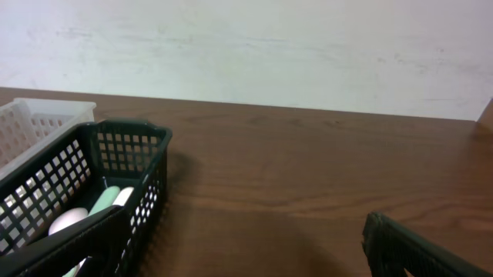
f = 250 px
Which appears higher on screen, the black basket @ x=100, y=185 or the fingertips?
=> The black basket @ x=100, y=185.
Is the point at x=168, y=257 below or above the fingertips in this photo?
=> Below.
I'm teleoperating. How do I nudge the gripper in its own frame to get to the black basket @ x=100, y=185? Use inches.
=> Left by 8.0 inches, down by 5.3 inches, forward by 8.5 inches.
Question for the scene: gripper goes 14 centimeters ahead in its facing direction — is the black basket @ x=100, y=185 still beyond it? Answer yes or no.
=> Yes.
